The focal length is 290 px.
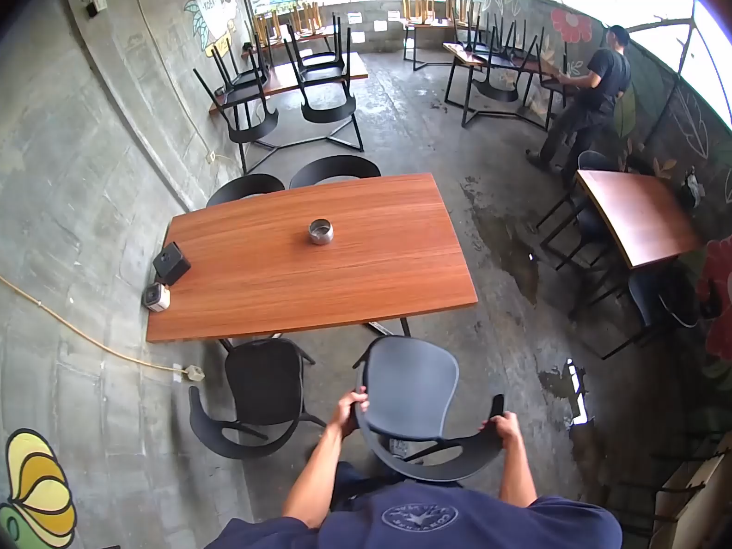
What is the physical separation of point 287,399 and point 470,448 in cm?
68.3

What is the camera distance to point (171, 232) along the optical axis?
109.5cm

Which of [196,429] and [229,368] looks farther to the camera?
[229,368]

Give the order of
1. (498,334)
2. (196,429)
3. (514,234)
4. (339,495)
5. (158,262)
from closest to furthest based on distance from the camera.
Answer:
1. (339,495)
2. (196,429)
3. (158,262)
4. (498,334)
5. (514,234)

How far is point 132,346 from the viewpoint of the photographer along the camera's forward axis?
2.454 ft

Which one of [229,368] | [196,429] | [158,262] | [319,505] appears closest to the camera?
[319,505]

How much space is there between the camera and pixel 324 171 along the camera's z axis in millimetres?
1199

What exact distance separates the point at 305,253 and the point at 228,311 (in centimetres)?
33.4

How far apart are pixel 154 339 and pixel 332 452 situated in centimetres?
82.0

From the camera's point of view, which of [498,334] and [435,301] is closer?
[435,301]

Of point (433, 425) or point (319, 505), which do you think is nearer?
point (319, 505)

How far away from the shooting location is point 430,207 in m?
1.023

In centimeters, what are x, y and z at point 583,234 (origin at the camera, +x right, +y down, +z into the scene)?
(136.5, -25.8, 138.3)

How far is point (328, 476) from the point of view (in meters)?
0.474

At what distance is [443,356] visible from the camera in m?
0.953

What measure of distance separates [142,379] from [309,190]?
1002 mm

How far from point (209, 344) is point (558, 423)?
204.0 cm

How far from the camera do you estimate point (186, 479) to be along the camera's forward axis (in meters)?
0.729

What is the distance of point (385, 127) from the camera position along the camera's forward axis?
2.472 m

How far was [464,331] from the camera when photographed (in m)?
1.552

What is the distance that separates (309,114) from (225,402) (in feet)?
6.511

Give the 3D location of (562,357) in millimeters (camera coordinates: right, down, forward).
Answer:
(1253, 515, 1432)

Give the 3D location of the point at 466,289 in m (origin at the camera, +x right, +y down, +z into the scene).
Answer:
(0.319, 0.047, 0.860)
